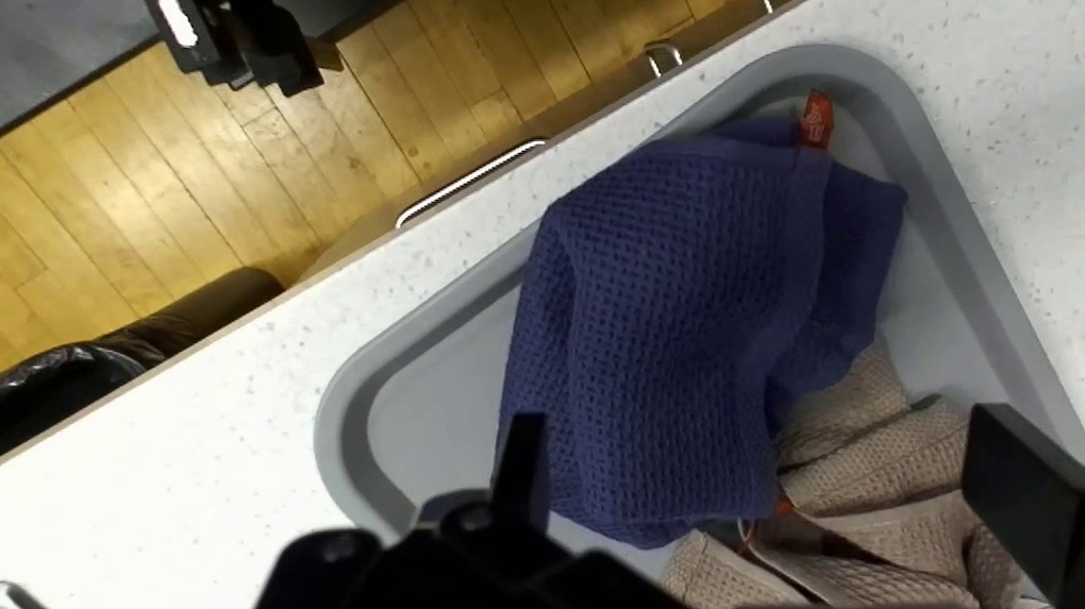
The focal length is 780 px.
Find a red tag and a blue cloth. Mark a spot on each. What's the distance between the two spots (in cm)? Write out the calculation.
Red tag: pixel (819, 122), depth ≈ 28.9 cm
Blue cloth: pixel (705, 271), depth ≈ 28.4 cm
Offset in the image plane ≈ 7.1 cm
Depth offset = 28.9 − 28.4 = 0.5 cm
Straight-line distance = √(offset in the image plane² + depth offset²) = √(7.1² + 0.5²) = 7.1 cm
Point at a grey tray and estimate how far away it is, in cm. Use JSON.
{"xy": [407, 411], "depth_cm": 35.1}
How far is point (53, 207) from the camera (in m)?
1.091
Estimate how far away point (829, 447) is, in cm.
36.3
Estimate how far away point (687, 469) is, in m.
0.305
